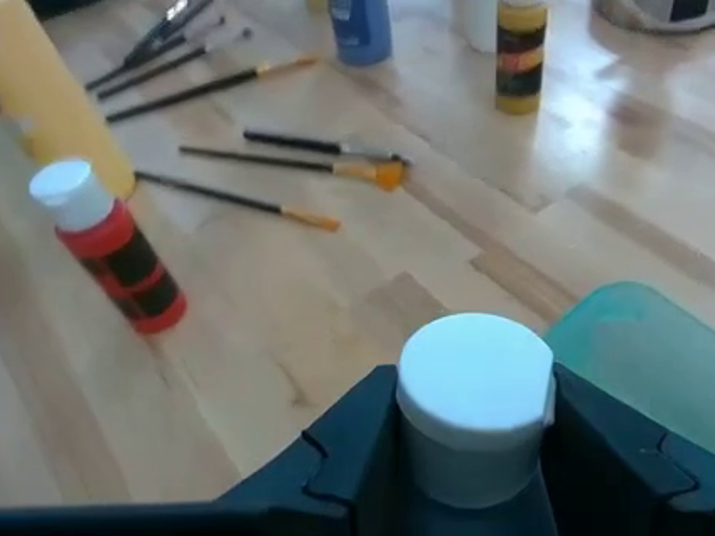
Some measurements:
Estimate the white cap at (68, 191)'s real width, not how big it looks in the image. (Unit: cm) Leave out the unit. 3.2
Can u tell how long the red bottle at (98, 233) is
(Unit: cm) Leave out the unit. 10.0
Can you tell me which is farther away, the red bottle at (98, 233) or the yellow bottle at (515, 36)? yellow bottle
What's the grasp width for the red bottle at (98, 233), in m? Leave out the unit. 0.030
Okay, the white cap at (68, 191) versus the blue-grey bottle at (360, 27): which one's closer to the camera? white cap
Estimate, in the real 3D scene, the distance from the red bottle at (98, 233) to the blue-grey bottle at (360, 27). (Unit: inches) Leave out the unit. 11.2
